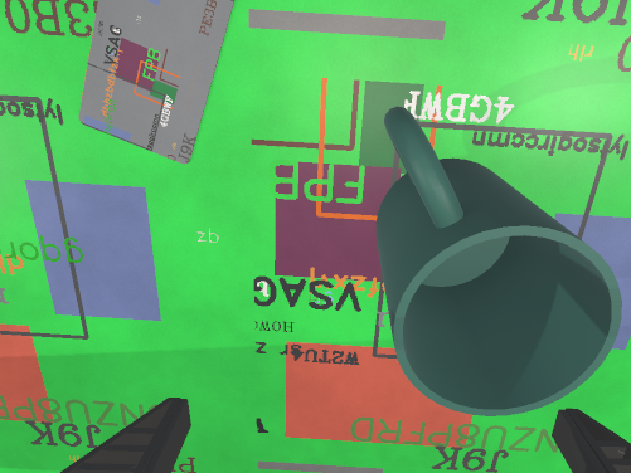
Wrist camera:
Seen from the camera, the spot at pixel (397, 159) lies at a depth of 213 millimetres.
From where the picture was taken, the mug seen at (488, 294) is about 211 millimetres away.
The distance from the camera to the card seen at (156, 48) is 202 millimetres.
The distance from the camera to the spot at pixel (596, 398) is 257 millimetres.
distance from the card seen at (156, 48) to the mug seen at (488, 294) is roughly 191 millimetres
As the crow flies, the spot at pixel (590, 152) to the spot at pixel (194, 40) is 189 millimetres.
